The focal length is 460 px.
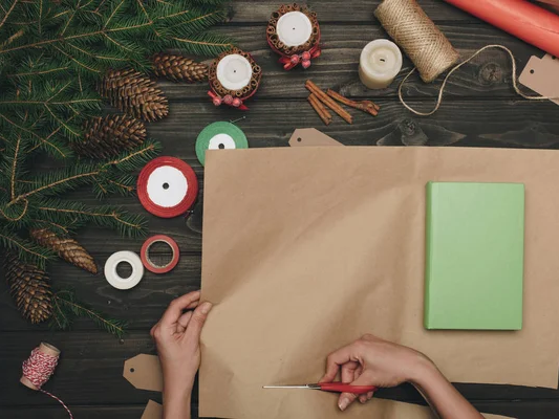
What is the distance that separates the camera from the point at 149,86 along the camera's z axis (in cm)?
96

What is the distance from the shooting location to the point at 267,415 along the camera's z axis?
0.92 metres

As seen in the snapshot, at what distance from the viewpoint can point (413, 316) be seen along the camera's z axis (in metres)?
0.93

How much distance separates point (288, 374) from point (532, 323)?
1.66 feet

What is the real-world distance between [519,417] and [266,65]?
3.03 feet

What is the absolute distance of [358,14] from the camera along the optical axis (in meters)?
0.99

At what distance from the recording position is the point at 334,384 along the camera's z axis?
90cm

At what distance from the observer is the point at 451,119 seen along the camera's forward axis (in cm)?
98

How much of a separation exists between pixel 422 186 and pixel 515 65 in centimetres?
34

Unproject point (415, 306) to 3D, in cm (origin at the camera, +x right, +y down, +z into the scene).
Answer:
(28, 20, 93)

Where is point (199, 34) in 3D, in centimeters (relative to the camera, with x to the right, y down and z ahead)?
(-17, -37, 98)

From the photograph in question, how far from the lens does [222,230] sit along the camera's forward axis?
3.10ft

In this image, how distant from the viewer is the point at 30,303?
0.94 metres

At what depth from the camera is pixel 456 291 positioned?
2.97 feet

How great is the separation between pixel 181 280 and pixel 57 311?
0.26 meters

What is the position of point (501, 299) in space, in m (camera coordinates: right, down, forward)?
(0.44, 0.18, 0.90)

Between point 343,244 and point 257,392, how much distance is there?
0.34 meters

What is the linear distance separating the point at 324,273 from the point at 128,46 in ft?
1.93
